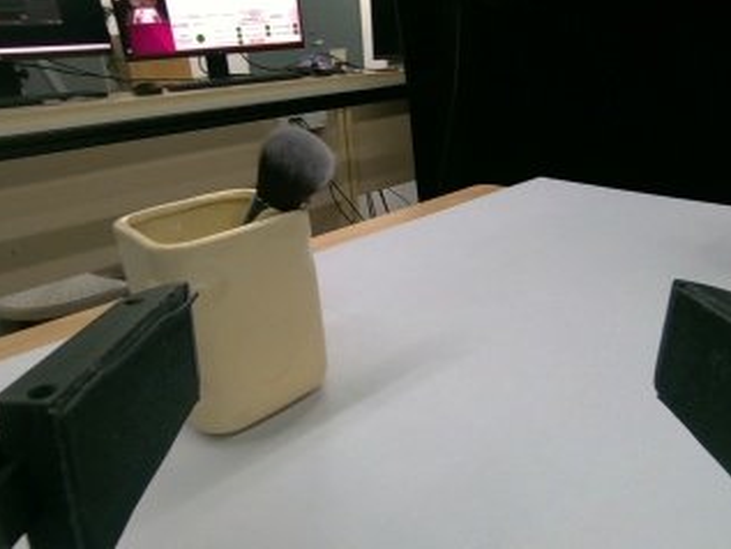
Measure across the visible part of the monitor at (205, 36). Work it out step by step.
Real size ~ 59.5 cm
Edge pixels: (121, 36), (303, 36)
Apparent size = 303 - 121 = 182 px
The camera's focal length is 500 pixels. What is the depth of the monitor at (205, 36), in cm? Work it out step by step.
Depth = focal length * real size / apparent size = 500 * 59.5 / 182 = 163.5 cm
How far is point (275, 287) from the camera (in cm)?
25.0
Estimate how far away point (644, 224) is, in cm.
50.7
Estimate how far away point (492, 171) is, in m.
1.670
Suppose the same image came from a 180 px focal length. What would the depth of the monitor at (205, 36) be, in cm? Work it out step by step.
Depth = focal length * real size / apparent size = 180 * 59.5 / 182 = 58.8 cm
